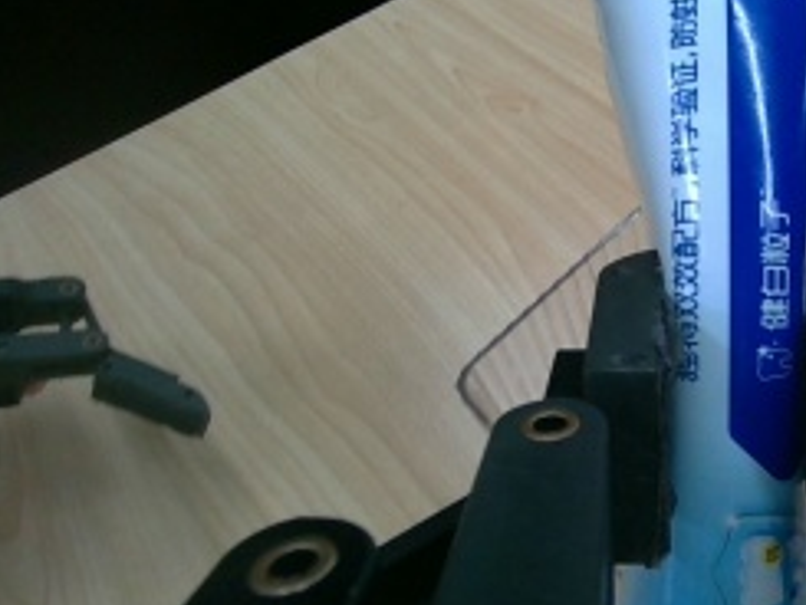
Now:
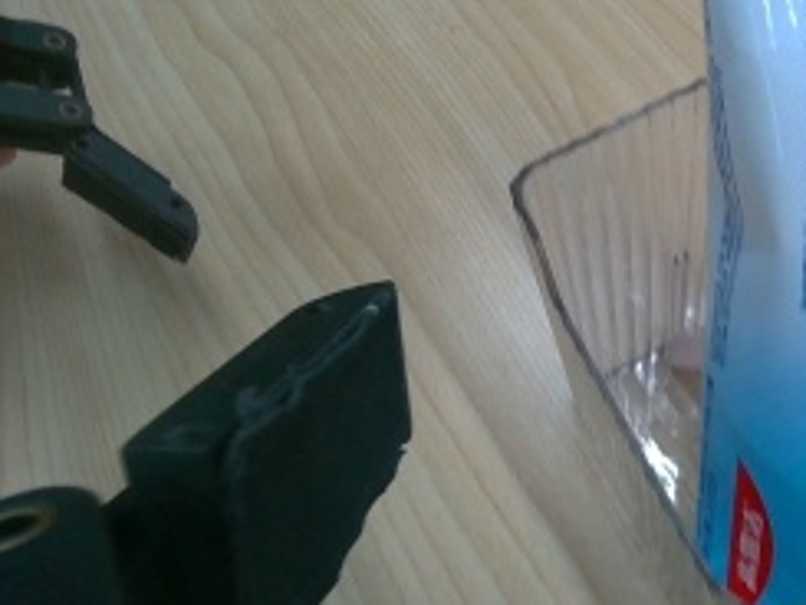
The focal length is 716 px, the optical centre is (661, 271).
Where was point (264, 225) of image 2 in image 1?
[265, 411]
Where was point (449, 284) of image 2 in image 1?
[428, 435]
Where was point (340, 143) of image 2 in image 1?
[319, 325]
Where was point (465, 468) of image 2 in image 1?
hidden
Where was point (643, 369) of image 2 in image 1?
hidden
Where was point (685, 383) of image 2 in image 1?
hidden
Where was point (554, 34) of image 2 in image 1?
[487, 194]
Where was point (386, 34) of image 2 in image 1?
[344, 220]
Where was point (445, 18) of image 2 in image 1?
[393, 195]
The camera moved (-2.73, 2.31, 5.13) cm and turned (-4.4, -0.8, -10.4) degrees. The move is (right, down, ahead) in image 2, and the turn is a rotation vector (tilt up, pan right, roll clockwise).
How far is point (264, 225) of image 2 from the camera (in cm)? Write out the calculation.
Match in image 1: (265, 411)
Lens distortion: small
Corrected for the turn = (265, 411) rotated by (4.4, 0.8, 10.4) degrees = (268, 283)
Parallax in y = 283 - 225 = 58 px
Pixels from centre = 283 - 271 = 12 px
Depth = (focal length * move down - pixels from centre * move ahead) / parallax = (716 * 2.31 - 12 * 5.13) / 58 = (1653.96 - 61.56) / 58 = 1592.4 / 58 = 27.5 cm
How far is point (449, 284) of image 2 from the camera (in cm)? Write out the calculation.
Match in image 1: (428, 435)
Lens distortion: small
Corrected for the turn = (428, 435) rotated by (4.4, 0.8, 10.4) degrees = (421, 335)
Parallax in y = 335 - 284 = 51 px
Pixels from centre = 335 - 271 = 64 px
Depth = (focal length * move down - pixels from centre * move ahead) / parallax = (716 * 2.31 - 64 * 5.13) / 51 = (1653.96 - 328.32) / 51 = 1325.64 / 51 = 26.0 cm
